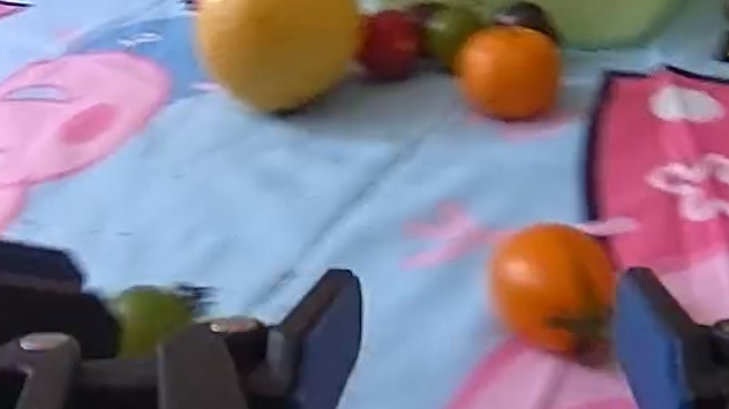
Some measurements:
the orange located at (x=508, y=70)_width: 3.8 centimeters.
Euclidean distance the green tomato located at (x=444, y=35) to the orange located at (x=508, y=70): 5.2 centimeters.
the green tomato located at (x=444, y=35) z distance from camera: 34.8 centimeters.
